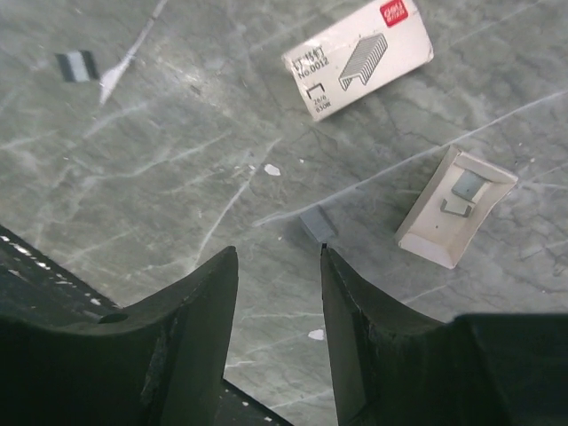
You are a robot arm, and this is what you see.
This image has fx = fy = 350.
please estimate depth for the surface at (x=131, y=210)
Somewhere near 19.1 centimetres.
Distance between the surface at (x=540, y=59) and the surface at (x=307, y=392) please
roughly 22.6 centimetres
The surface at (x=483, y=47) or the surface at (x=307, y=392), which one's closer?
The surface at (x=483, y=47), it seems.
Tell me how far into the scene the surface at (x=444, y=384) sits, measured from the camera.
Maybe 3.7 centimetres.
